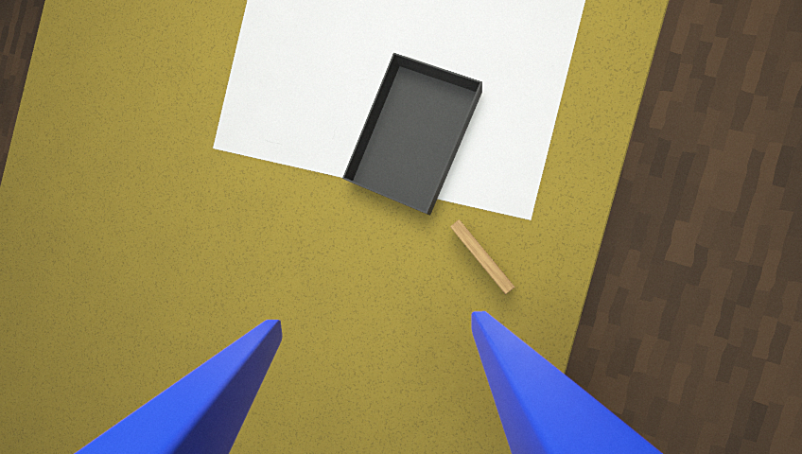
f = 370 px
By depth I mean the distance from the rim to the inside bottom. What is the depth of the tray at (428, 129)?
Around 31 mm

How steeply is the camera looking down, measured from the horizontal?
Around 78 deg

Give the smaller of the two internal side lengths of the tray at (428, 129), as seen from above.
Around 105 mm

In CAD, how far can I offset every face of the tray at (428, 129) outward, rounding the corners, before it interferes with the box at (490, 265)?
Around 31 mm

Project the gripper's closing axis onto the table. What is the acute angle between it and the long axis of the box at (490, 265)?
Around 53 deg

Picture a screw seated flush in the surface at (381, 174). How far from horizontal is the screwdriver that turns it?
Around 90 deg

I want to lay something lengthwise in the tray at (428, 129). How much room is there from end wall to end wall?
Around 154 mm

